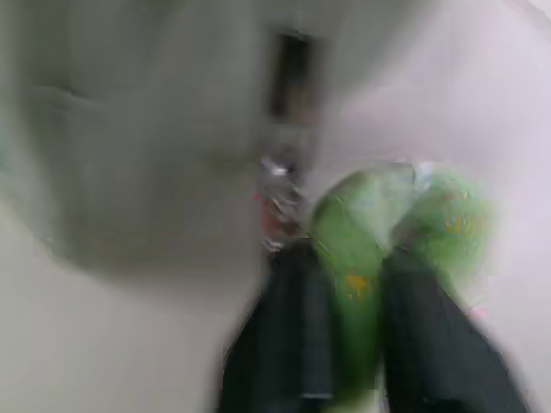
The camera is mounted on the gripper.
what is distance of the surface at (423, 244) to the camera
In meters, please.
=> 0.095 m
what is distance of the surface at (405, 192) to the camera
In meters, please.
=> 0.094 m
what is distance of the surface at (324, 272) to the camera
In meters, please.
=> 0.077 m
what is distance of the surface at (326, 257) to the camera
In meters, please.
=> 0.082 m
what is distance of the surface at (505, 399) to the camera
In meters, please.
=> 0.060 m
what is distance of the surface at (220, 402) to the camera
In meters, please.
=> 0.061 m
Where along the depth axis is the surface at (268, 295), counting from the camera? In meters, please.
=> 0.073 m
